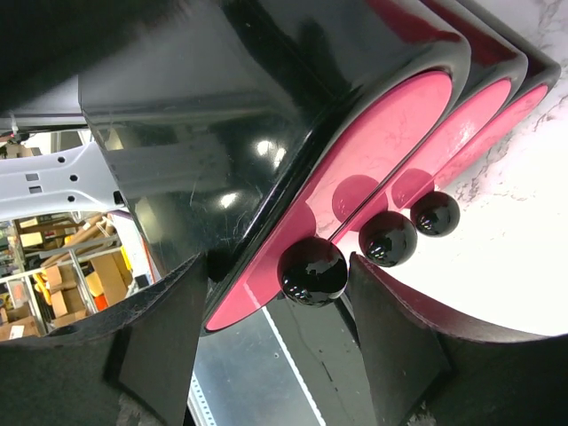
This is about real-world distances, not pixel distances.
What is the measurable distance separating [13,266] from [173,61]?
391.5 centimetres

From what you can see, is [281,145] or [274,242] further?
[274,242]

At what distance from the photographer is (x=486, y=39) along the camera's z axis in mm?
127

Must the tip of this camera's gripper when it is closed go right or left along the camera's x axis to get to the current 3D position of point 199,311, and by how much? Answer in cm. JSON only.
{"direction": "left", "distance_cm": 3.0}

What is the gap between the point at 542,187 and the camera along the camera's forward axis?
20.8 centimetres

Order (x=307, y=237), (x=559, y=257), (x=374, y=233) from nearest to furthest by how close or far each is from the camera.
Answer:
(x=307, y=237) < (x=374, y=233) < (x=559, y=257)

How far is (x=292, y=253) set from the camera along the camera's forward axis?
0.471 ft

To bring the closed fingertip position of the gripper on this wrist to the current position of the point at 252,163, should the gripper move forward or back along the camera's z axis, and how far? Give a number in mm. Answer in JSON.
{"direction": "back", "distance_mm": 36}

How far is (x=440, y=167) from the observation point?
7.12 inches

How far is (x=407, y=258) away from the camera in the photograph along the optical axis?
7.28 inches

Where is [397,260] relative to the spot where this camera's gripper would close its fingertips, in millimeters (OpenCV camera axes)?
(63, 4, 34)

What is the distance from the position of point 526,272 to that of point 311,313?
0.222m

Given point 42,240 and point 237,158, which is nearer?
point 237,158

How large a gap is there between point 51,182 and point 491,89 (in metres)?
0.323

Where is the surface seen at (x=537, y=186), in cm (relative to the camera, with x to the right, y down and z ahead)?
(15.6, -1.6, 21.0)

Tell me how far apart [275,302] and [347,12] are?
0.381 metres

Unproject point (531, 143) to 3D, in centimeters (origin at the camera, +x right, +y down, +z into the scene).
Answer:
(15.0, -4.3, 20.7)

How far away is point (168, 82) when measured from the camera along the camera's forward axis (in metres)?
0.145

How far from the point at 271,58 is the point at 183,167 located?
0.227 ft

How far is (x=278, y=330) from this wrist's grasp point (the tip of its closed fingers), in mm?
321

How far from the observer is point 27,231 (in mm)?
3613

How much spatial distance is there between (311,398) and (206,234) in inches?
13.98

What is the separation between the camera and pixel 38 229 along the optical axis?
3.651 metres

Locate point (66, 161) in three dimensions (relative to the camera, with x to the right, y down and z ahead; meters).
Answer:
(-0.192, -0.047, 0.306)

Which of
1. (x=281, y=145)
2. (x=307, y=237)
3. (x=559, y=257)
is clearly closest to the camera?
(x=281, y=145)

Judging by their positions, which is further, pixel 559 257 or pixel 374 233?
pixel 559 257

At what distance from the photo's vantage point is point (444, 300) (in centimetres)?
27.2
